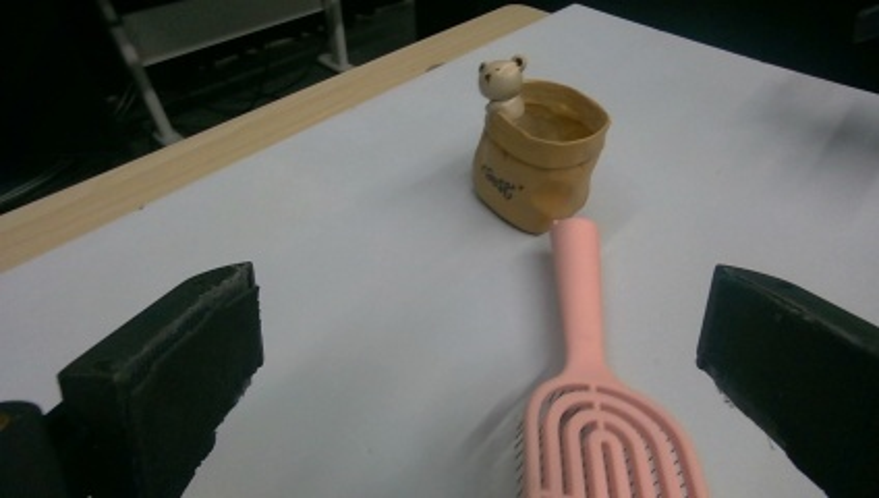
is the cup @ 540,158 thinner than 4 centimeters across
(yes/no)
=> no
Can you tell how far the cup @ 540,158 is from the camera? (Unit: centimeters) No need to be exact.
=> 27 centimeters
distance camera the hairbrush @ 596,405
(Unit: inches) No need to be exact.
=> 8 inches
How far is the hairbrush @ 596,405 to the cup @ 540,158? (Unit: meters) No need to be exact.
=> 0.14 meters
